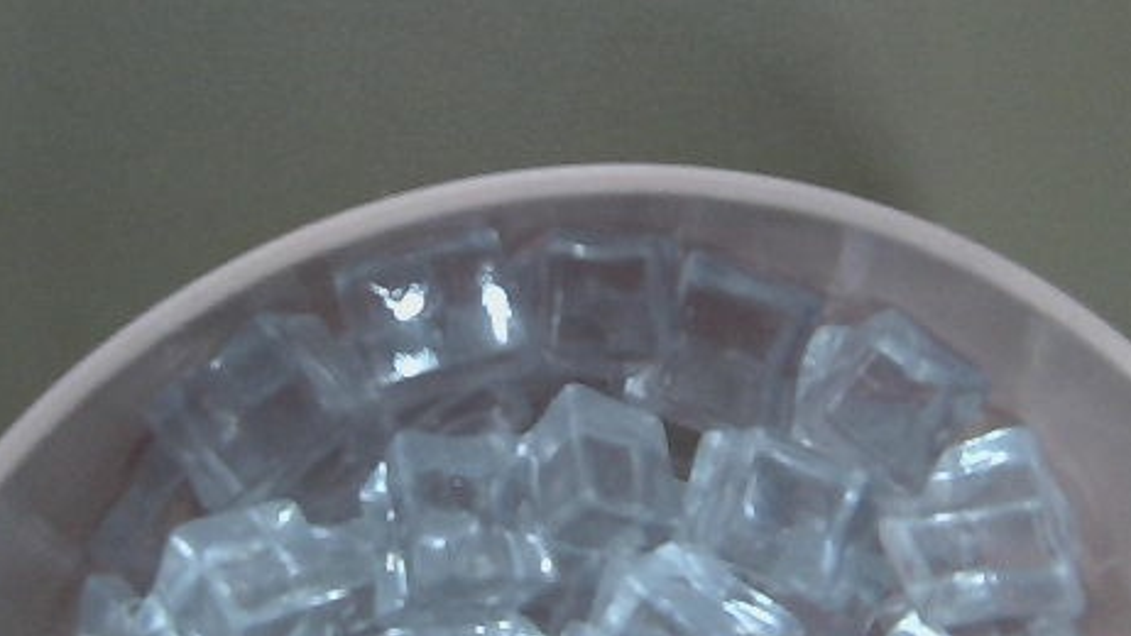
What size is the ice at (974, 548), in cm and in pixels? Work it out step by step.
True size ≈ 2.6 cm
Endpoints: (902, 580), (1068, 507)
Apparent size = √((1068 − 902)² + (580 − 507)²) = 181 px
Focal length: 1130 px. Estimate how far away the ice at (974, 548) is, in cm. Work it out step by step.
Distance from the camera = focal length × true size ÷ apparent size = 1130 × 2.6 ÷ 181 = 16.2 cm
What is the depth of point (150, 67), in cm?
22.5
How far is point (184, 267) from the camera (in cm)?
22.8
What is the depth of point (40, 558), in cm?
17.4
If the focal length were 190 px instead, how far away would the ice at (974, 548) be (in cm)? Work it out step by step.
Distance from the camera = focal length × true size ÷ apparent size = 190 × 2.6 ÷ 181 = 2.7 cm
